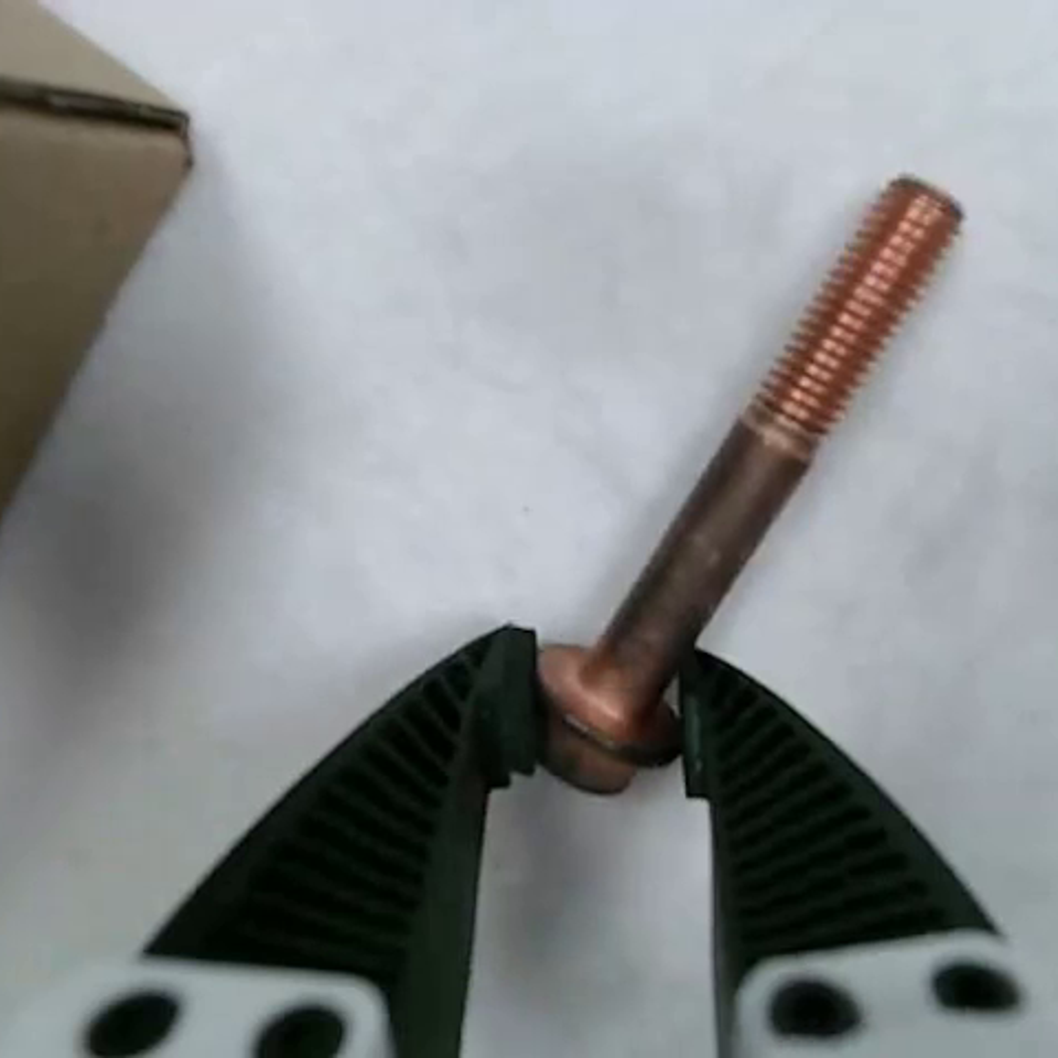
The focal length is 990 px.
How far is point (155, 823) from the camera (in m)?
0.14
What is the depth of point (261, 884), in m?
0.09
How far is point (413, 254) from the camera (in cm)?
11.9
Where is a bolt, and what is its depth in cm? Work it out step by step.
Position in the image: (748, 472)
Edge pixels: (567, 778), (896, 179)
Size in pixels = √((896 - 567)² + (778 - 179)²) = 683 px
Physical size ≈ 8.1 cm
Depth = focal length · physical size / size in pixels = 990 · 8.1 / 683 = 11.7 cm
